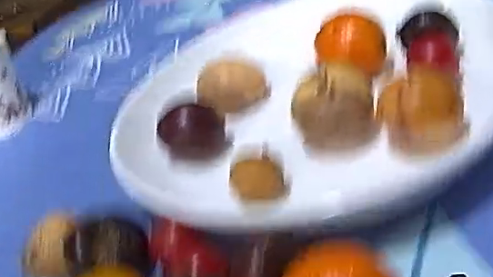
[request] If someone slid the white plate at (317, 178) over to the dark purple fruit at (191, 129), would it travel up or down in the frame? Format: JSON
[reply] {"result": "up"}
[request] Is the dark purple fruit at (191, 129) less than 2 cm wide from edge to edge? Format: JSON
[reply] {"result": false}
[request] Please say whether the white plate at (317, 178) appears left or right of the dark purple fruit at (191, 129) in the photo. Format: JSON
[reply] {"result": "right"}
